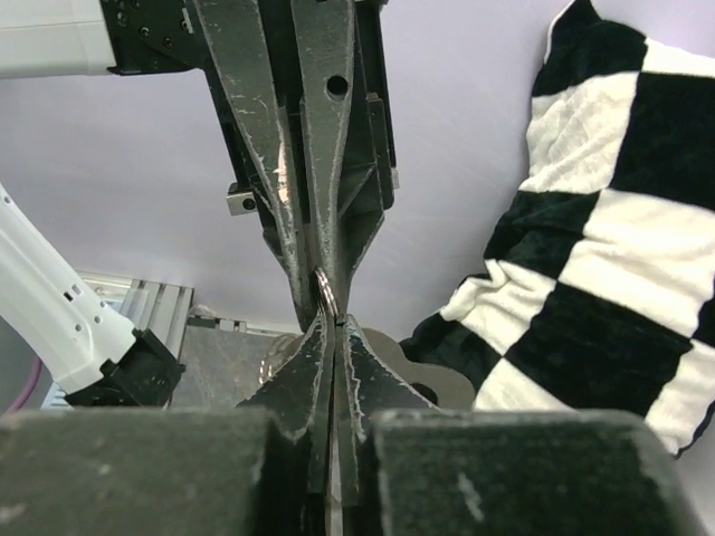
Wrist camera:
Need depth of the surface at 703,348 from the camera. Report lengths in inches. 22.0 in
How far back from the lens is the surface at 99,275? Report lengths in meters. 0.712 m
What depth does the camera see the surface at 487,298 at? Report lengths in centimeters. 65.6 cm
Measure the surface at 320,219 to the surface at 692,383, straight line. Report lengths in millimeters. 578 mm
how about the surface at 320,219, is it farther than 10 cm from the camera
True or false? true
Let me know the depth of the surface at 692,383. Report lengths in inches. 21.9 in
